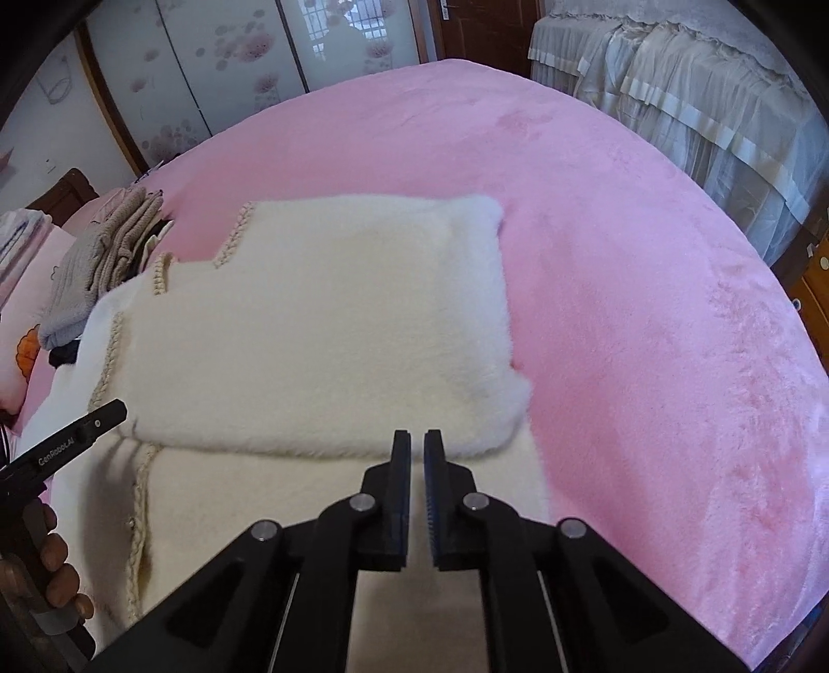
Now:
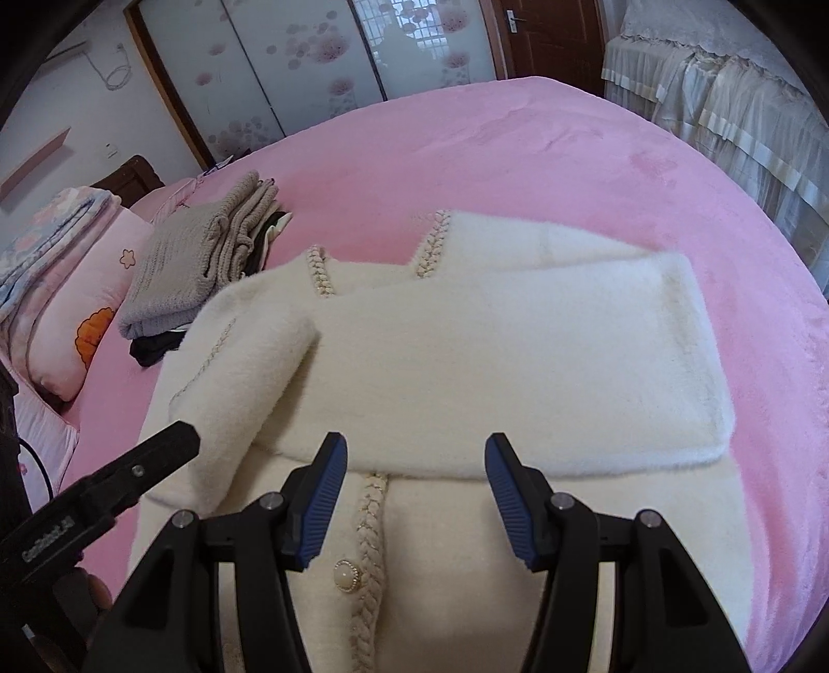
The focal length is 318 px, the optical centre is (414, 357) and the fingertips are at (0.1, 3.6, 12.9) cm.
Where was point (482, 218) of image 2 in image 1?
[285, 203]
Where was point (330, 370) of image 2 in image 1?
[143, 358]
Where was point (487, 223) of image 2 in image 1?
[285, 207]
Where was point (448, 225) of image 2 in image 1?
[249, 217]
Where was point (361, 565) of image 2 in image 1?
[134, 516]
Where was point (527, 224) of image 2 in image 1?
[323, 200]
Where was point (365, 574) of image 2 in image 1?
[135, 524]
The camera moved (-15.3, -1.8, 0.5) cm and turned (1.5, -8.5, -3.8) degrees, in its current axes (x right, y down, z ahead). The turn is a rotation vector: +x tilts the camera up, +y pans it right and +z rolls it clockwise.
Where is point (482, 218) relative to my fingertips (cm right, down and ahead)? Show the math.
Match in image 1: (285, 203)
Lens distortion: too large to triangulate
Estimated depth ≈ 30.1 cm
Right of the camera ≈ 7.0 cm
Down from the camera ≈ -14.4 cm
From the fingertips = (right, down, depth) − fingertips = (7.0, -14.4, 30.1) − (0.1, 3.6, 12.9) = (6.9, -18.0, 17.2) cm
Between the fingers? no
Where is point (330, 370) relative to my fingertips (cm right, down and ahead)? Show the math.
Match in image 1: (143, 358)
Lens distortion: too large to triangulate
Estimated depth ≈ 25.0 cm
Right of the camera ≈ -6.8 cm
Down from the camera ≈ 1.1 cm
From the fingertips = (right, down, depth) − fingertips = (-6.8, 1.1, 25.0) − (0.1, 3.6, 12.9) = (-6.9, -2.5, 12.1) cm
Between the fingers? no
